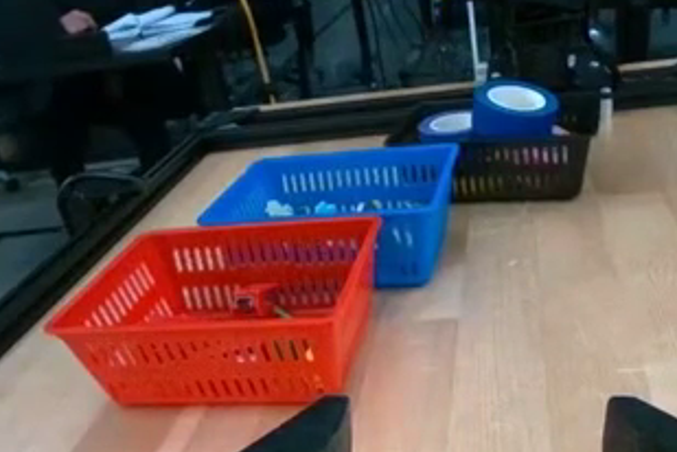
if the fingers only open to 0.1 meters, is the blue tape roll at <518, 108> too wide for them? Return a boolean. False
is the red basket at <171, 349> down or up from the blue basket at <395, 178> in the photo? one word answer Down.
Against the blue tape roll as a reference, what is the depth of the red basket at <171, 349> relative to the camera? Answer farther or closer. Closer.
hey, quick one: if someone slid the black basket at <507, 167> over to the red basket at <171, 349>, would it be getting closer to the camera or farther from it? Closer.
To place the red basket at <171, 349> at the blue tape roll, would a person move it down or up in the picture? Up.
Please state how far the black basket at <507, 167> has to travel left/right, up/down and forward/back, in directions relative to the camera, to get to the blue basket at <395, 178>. 0.082 meters to the left, 0.010 meters down and 0.009 meters back.
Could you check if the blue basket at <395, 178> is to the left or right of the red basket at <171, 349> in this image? Right.
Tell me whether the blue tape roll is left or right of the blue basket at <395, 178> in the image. Right.
